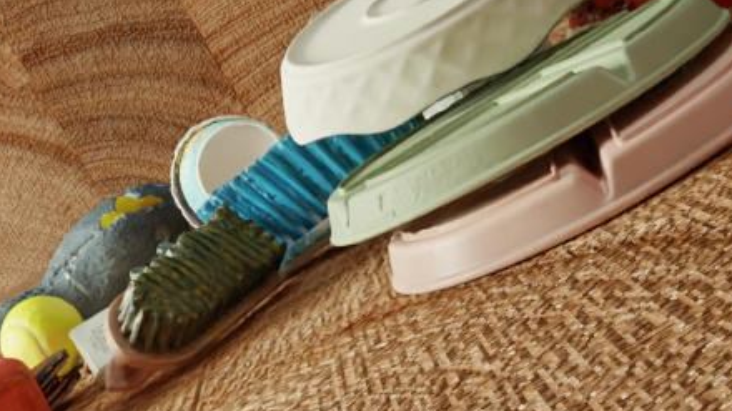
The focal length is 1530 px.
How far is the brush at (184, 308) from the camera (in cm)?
92.5
